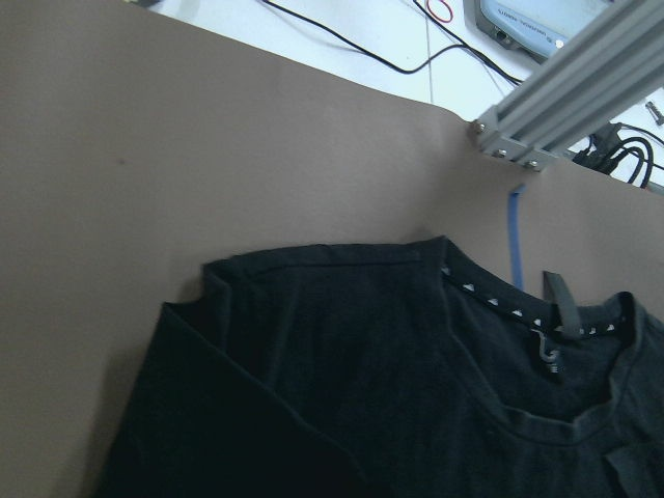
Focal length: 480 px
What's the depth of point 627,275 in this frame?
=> 0.413 metres.
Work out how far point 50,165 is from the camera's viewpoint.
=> 0.247 metres.
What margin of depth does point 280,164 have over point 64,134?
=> 0.051 metres.
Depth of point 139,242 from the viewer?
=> 0.252 metres.
